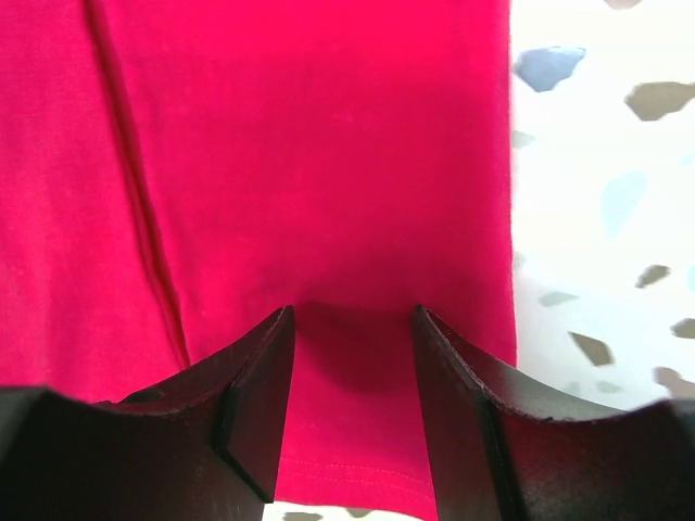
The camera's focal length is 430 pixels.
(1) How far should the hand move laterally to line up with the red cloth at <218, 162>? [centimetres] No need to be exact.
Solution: left by 5
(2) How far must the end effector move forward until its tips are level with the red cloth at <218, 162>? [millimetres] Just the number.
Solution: 38
